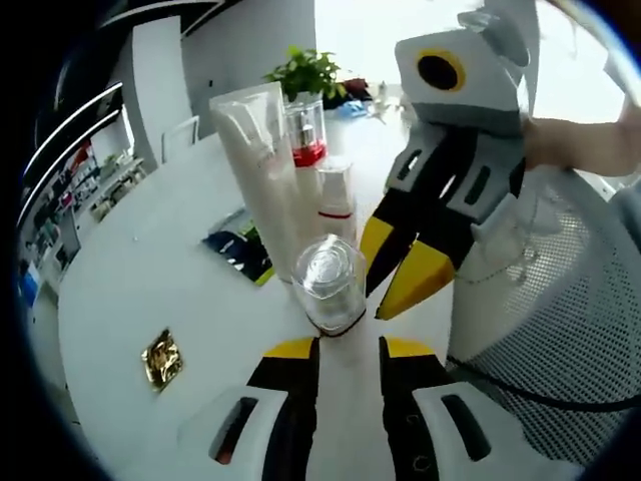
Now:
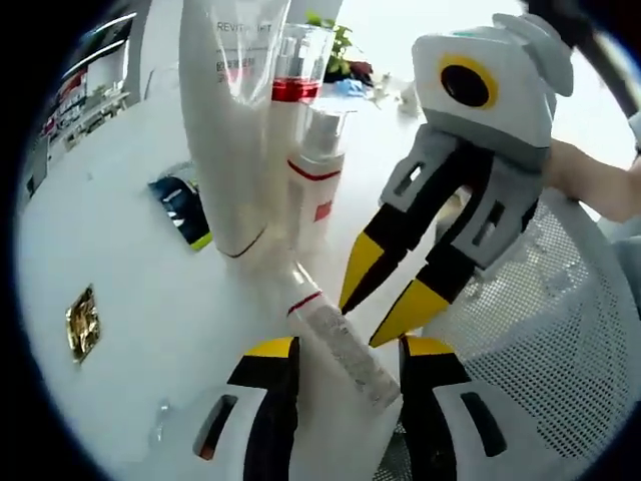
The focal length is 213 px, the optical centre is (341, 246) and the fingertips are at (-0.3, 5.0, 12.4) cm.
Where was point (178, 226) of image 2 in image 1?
[240, 269]
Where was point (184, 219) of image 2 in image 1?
[244, 263]
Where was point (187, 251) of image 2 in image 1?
[252, 287]
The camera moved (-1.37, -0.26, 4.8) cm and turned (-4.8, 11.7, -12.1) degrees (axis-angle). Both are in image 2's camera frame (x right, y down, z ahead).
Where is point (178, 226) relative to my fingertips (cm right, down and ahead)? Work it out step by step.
Same point in image 1: (240, 269)
Lens distortion: too large to triangulate
Depth by eye ≈ 15.8 cm
Right of the camera ≈ -15.5 cm
Down from the camera ≈ -1.9 cm
Offset = (right, down, depth) - fingertips = (-15.5, -1.9, 15.8) - (-0.3, 5.0, 12.4) = (-15.2, -6.9, 3.4) cm
Between the fingers? no
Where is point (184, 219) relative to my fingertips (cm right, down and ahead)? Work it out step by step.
Same point in image 1: (244, 263)
Lens distortion: too large to triangulate
Depth by eye ≈ 16.4 cm
Right of the camera ≈ -15.3 cm
Down from the camera ≈ -2.6 cm
Offset = (right, down, depth) - fingertips = (-15.3, -2.6, 16.4) - (-0.3, 5.0, 12.4) = (-15.0, -7.6, 4.0) cm
Between the fingers? no
